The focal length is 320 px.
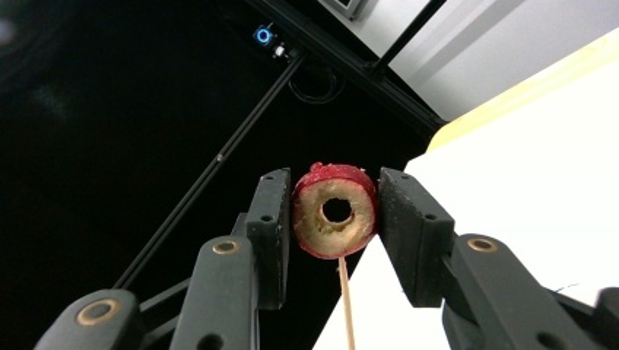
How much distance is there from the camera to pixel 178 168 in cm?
121.8

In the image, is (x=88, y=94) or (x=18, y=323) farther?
(x=88, y=94)

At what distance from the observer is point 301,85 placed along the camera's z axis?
145.3cm

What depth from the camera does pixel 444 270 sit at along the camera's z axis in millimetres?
70

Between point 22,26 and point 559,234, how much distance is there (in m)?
1.590

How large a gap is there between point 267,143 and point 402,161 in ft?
2.197

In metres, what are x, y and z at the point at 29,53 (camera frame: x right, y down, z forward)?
(-0.982, -0.428, 1.111)

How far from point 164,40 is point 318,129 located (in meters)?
0.734

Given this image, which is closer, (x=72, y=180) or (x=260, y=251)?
(x=260, y=251)

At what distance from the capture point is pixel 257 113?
1.331 meters

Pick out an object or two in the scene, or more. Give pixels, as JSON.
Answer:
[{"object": "cored red fruit ring", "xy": [336, 236]}]

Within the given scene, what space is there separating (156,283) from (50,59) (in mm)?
891

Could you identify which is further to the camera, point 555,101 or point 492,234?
point 555,101

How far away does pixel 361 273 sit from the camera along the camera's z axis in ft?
1.632

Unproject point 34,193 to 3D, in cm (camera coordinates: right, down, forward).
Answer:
(-92.5, 6.3, 106.0)

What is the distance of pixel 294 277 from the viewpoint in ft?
4.292

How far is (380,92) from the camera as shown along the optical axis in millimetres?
1428

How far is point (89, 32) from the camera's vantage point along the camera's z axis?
3.888ft
